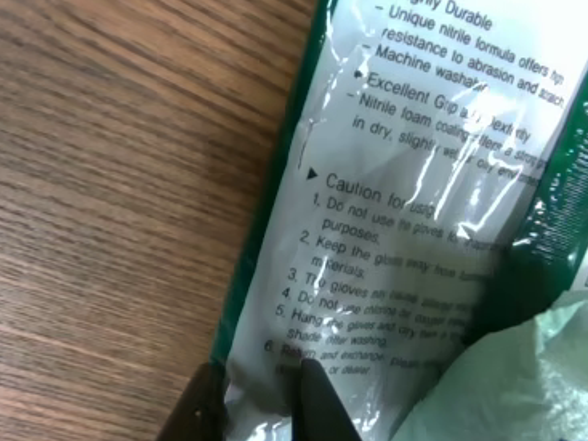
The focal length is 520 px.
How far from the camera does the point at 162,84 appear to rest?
9.7 cm

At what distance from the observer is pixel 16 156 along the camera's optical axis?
3.74 inches

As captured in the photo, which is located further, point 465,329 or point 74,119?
point 465,329

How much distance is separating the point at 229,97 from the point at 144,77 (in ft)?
0.054

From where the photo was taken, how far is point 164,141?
10.0 cm

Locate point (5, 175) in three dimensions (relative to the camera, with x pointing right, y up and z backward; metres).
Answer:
(-0.055, 0.009, -0.096)

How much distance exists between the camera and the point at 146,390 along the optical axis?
0.371ft

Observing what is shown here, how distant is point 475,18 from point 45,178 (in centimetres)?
9.1

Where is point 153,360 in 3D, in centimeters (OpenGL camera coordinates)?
(-3.1, -3.0, -11.2)

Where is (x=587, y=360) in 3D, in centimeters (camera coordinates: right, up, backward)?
(6.0, -2.9, -11.2)

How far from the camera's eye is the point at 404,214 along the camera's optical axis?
0.112 meters

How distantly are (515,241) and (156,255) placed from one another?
8.0 cm

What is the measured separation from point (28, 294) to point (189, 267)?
3.3 cm

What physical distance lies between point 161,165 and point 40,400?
57 millimetres

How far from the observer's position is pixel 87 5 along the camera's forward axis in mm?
91

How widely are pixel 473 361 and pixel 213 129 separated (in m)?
0.076

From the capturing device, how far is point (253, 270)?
11.0 cm

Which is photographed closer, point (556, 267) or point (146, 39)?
point (146, 39)

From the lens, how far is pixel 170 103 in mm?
99

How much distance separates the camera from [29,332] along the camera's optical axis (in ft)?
0.343
